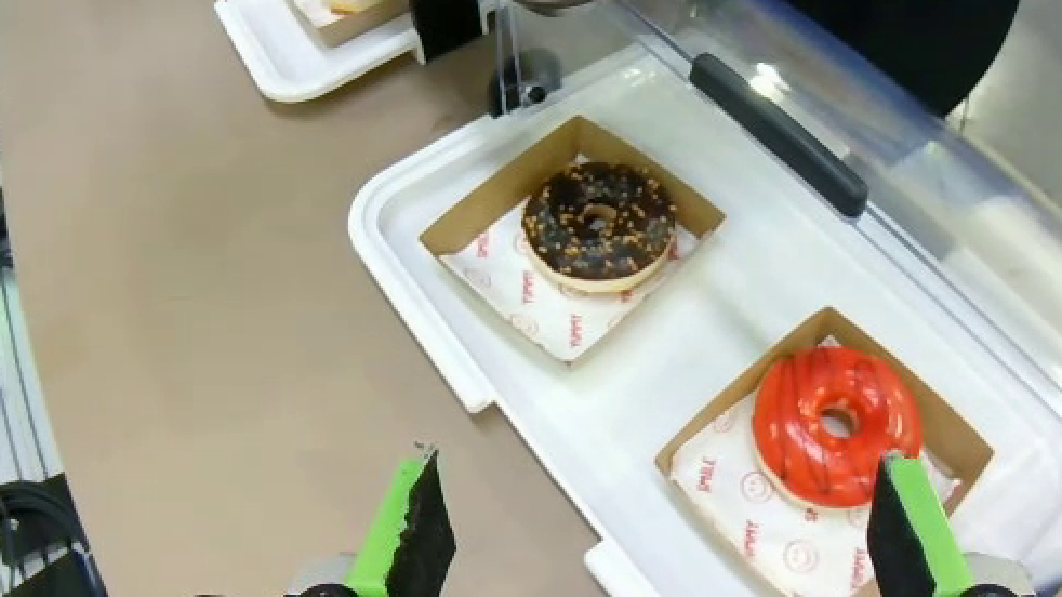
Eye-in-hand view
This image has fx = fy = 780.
I need the actual distance from the chocolate donut at 602,221 to the red-glazed donut at 827,468, not the on-screen one. [millimetres]
Answer: 200
Check whether the width of the chocolate donut at 602,221 is under 200 millimetres. Write 1 for yes and 0 for no.
Answer: 1
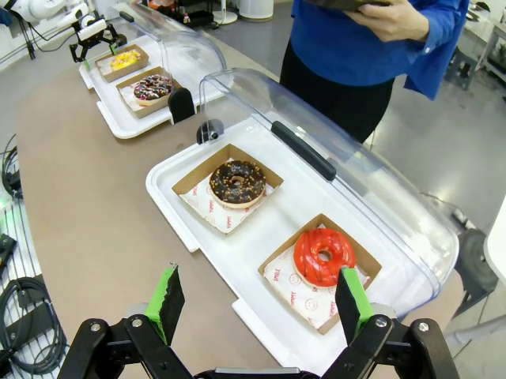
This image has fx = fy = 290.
I need the actual distance from the red-glazed donut at 319,272 to the chocolate donut at 238,181, not the on-screen one. [millimetres]
Answer: 199
